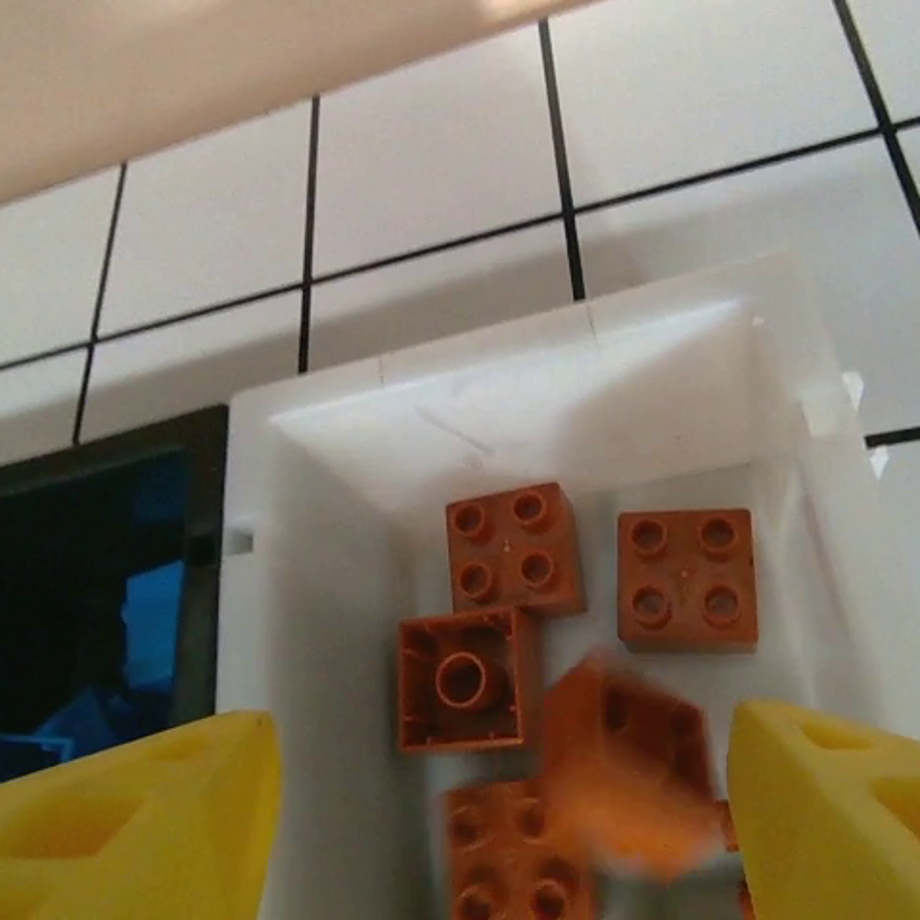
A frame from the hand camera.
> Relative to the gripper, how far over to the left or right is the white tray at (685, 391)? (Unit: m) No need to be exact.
0.04 m to the right
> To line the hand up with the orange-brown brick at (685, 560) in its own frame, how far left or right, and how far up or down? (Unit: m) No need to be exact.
0.05 m to the right; 0.03 m down
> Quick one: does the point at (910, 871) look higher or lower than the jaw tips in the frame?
Lower
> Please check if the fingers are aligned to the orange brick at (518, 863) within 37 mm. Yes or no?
No
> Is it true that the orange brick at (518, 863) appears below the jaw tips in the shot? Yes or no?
Yes
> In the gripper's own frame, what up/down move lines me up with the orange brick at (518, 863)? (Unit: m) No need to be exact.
0.08 m down
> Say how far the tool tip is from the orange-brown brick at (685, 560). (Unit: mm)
97 mm
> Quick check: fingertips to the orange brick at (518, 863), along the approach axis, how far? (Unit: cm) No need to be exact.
4 cm
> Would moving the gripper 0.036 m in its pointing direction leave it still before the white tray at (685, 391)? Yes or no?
Yes
